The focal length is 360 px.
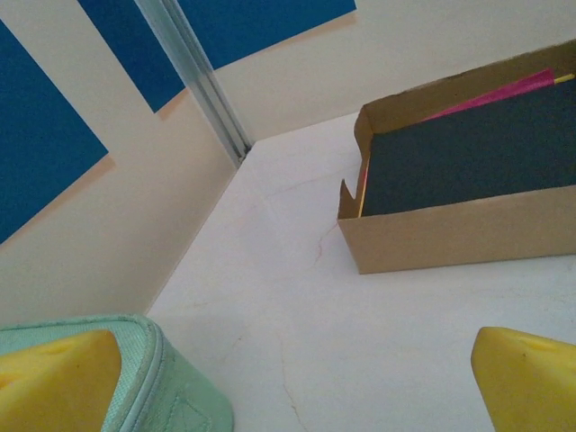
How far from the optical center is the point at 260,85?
23.46 inches

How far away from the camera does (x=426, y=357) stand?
0.696ft

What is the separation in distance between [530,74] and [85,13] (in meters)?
0.512

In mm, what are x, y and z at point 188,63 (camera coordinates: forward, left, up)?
(579, 165, 250)

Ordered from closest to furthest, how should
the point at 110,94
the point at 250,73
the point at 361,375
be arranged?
the point at 361,375, the point at 110,94, the point at 250,73

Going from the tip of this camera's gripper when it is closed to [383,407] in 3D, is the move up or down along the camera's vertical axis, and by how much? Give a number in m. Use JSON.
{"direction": "down", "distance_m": 0.075}

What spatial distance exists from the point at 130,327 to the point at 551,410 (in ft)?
0.650

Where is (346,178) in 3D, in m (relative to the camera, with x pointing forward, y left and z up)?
(0.406, -0.066, 0.042)

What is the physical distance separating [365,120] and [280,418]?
1.021 ft

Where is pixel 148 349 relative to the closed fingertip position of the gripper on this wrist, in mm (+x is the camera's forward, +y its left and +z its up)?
(91, 75, -36)

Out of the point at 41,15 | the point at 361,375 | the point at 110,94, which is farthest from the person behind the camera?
the point at 110,94

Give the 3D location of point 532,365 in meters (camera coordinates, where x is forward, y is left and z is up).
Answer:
(0.072, -0.050, -0.031)

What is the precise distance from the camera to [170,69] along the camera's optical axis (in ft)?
1.829

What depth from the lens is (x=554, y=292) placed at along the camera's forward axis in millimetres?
210

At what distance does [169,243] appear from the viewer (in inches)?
19.61

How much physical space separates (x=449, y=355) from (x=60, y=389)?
0.201 m

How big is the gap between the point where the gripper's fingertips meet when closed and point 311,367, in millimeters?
162

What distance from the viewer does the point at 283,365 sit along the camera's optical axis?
0.249 meters

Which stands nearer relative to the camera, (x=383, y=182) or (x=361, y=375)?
(x=361, y=375)

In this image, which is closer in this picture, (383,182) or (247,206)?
(383,182)

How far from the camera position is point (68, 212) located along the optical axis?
1.239 ft

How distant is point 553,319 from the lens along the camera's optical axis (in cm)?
19.9

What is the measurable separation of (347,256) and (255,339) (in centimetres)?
10.4

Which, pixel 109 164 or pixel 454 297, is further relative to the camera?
pixel 109 164

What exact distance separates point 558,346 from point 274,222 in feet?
1.085

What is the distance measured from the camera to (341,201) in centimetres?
27.8

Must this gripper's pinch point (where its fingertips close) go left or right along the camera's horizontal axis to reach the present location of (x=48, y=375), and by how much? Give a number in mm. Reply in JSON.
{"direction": "left", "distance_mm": 49}
